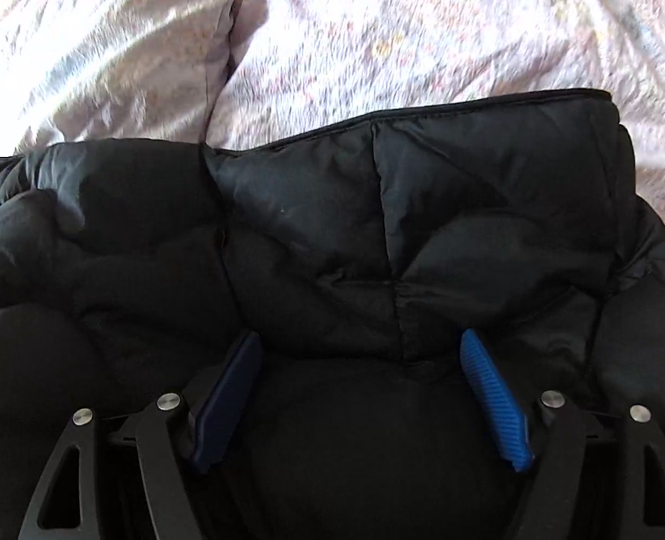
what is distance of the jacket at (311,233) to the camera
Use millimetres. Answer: 134 millimetres
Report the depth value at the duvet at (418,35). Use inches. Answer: 6.2 inches
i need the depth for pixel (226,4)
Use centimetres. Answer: 17.7 centimetres
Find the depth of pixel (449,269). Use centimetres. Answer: 12.2 centimetres
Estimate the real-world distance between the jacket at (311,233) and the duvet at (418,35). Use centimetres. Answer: 14.0 centimetres
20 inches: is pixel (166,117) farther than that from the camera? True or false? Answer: false
